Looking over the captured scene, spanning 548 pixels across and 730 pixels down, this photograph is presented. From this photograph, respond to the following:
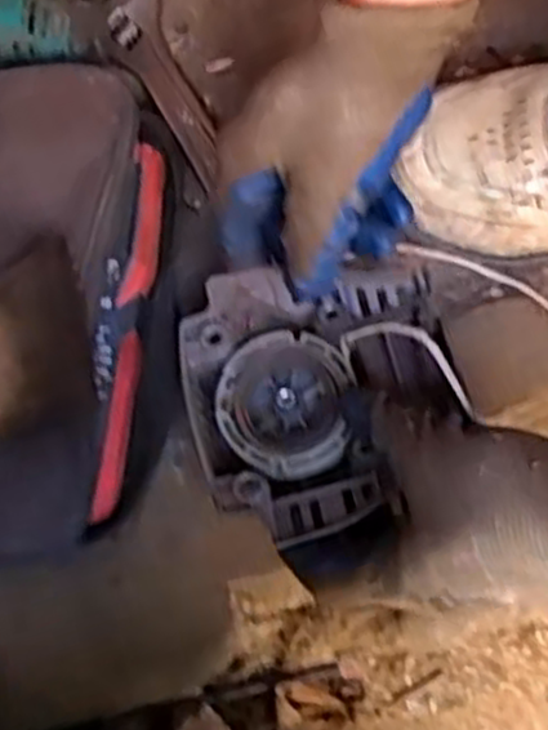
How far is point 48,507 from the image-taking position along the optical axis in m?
0.404

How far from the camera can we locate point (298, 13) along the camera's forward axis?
54.9 cm

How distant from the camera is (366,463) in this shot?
41.4cm

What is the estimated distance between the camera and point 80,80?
45.1cm

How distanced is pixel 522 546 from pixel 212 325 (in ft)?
0.583

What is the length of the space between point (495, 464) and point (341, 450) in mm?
97

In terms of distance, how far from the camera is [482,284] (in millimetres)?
499

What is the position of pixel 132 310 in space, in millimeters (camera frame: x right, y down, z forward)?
(-68, -27, 454)

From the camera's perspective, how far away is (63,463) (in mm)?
410

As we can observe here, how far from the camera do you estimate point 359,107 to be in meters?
0.352

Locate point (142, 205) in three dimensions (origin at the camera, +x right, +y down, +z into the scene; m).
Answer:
(-0.064, -0.079, 0.458)

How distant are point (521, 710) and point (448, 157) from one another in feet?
0.946

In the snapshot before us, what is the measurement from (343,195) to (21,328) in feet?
0.490

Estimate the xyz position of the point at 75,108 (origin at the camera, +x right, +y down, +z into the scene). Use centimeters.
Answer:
(-9.6, -12.5, 45.1)

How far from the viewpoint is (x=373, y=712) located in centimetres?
49.1

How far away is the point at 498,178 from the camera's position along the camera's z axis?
1.503 feet

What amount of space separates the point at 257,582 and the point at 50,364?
145 mm

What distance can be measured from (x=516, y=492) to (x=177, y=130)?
28.3 centimetres
